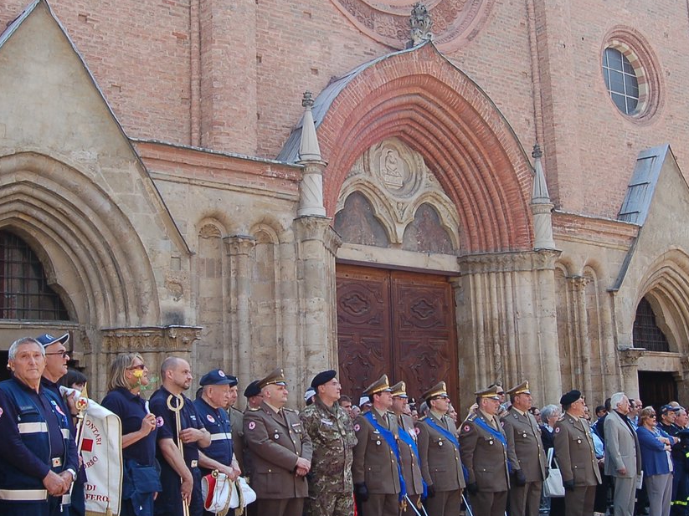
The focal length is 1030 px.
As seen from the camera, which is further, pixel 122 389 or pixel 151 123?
pixel 151 123

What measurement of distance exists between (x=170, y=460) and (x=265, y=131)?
672 cm

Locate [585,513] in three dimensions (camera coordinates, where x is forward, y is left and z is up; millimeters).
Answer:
(11578, -2716, -2875)

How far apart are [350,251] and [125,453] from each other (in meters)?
7.63

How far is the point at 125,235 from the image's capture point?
11.2m

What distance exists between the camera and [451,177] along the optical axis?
15.9m

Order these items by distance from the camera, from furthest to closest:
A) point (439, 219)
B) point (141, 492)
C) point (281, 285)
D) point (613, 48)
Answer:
1. point (613, 48)
2. point (439, 219)
3. point (281, 285)
4. point (141, 492)

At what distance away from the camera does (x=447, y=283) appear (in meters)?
16.0

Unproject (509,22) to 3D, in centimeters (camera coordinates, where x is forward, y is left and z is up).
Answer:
(1690, -271, 386)

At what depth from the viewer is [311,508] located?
9170 millimetres

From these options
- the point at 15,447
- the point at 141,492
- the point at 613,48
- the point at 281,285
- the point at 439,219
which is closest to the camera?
the point at 15,447

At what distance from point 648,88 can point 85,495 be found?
15.1 m

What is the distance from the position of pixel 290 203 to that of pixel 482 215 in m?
4.09

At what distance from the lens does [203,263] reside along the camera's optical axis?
40.3ft

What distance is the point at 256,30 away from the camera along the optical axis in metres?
13.6

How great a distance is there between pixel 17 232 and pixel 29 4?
2581 mm

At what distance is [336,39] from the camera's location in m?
14.6

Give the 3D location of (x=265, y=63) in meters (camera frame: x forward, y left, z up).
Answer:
(13.65, 1.04, 2.56)

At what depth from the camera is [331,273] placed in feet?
44.0

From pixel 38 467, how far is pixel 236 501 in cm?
239

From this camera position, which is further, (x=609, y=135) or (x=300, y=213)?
(x=609, y=135)

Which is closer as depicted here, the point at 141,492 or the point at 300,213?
the point at 141,492

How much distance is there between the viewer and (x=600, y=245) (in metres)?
16.8
